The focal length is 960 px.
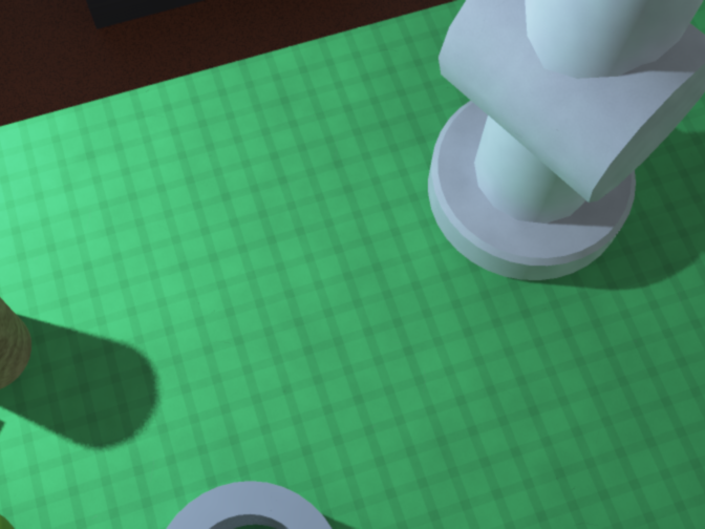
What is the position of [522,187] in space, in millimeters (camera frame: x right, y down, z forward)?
(110, -50, 624)

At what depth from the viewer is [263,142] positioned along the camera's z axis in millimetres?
723

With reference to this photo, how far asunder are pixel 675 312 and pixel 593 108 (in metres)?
0.229

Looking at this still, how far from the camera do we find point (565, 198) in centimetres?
63.3

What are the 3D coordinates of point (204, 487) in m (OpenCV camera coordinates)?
(-0.097, 0.146, 0.625)

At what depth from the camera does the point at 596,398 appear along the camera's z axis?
654mm

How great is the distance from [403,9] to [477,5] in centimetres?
131.2

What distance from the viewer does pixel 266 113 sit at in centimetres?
73.2

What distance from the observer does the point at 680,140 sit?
0.731 meters

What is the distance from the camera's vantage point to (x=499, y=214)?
0.665 meters

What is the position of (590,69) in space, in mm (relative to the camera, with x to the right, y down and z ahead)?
(122, -100, 499)

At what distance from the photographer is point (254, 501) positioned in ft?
1.887

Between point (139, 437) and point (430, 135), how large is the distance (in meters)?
0.307

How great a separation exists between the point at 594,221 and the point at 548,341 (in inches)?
3.47

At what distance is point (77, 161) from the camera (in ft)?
2.341

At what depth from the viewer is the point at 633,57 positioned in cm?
48.8
